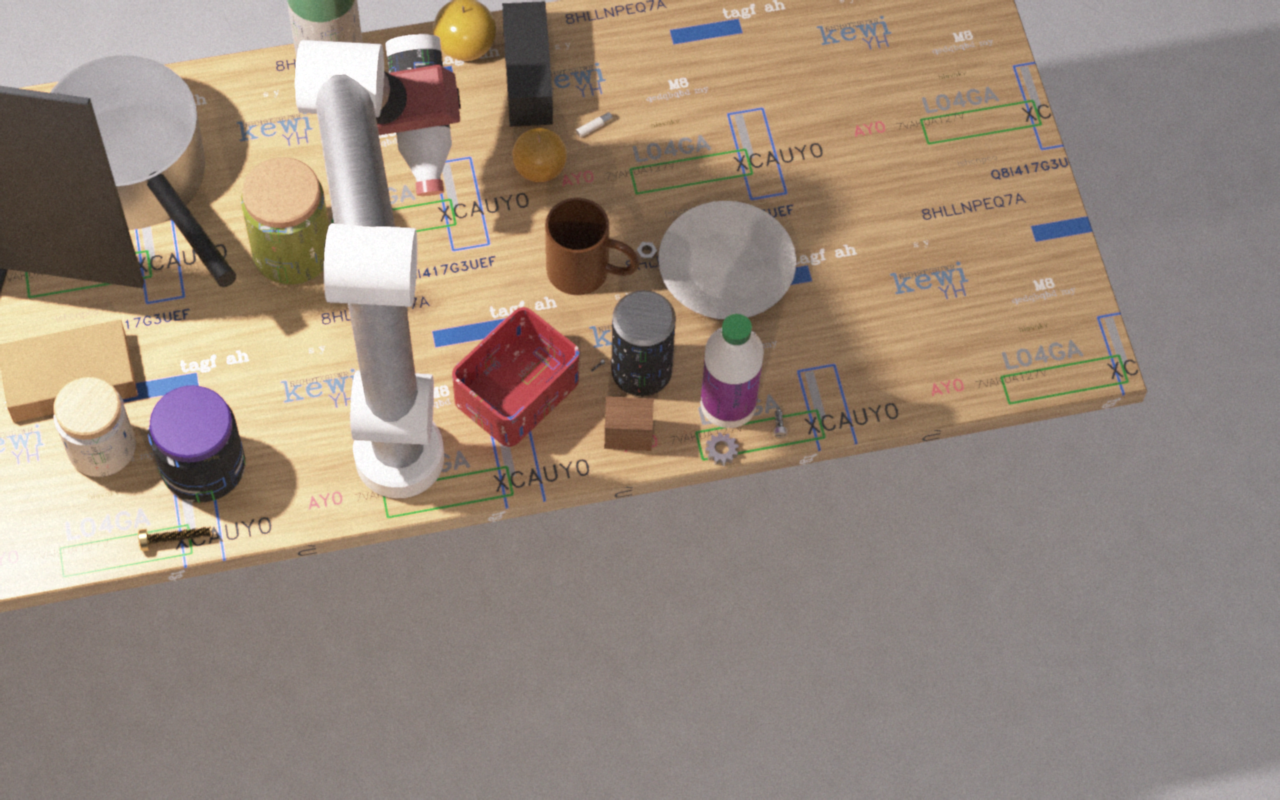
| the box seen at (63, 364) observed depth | 2.77 meters |
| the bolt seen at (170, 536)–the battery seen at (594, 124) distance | 0.67 meters |
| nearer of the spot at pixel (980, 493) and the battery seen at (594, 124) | The battery seen at (594, 124) |
